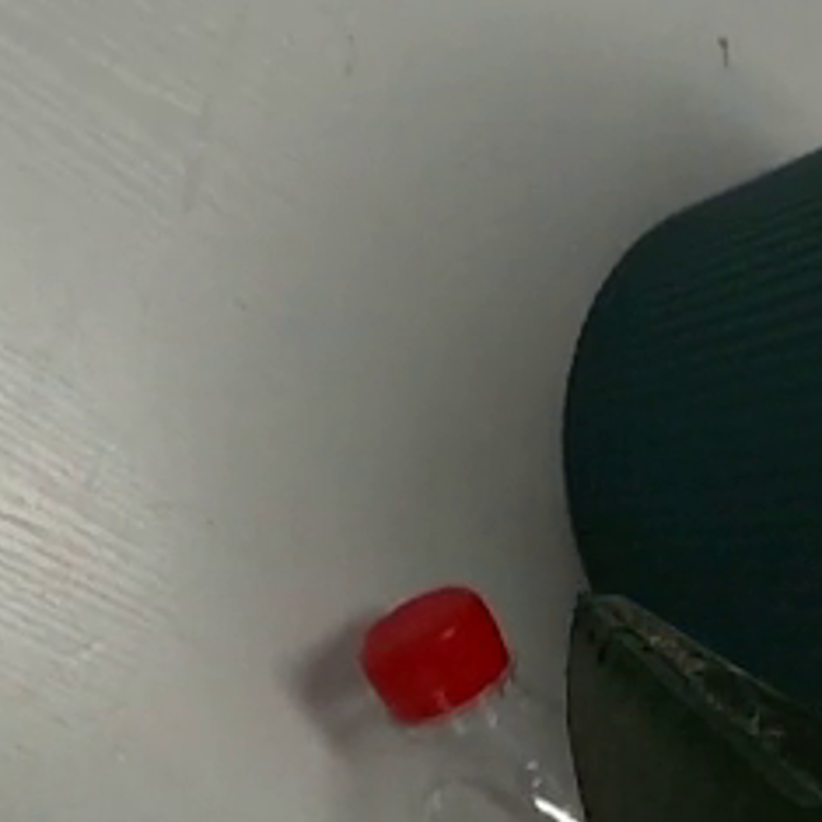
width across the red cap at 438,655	30 millimetres
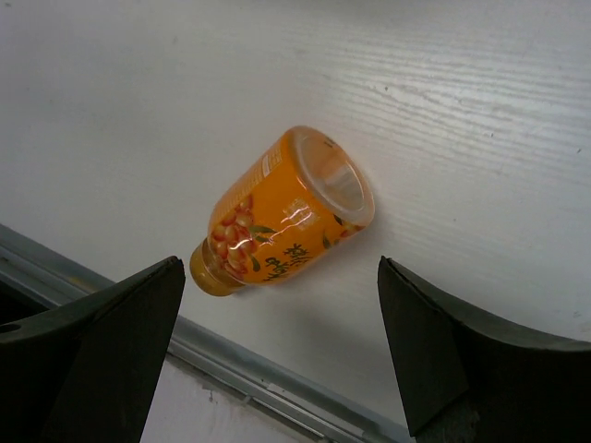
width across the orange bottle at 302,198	56 millimetres
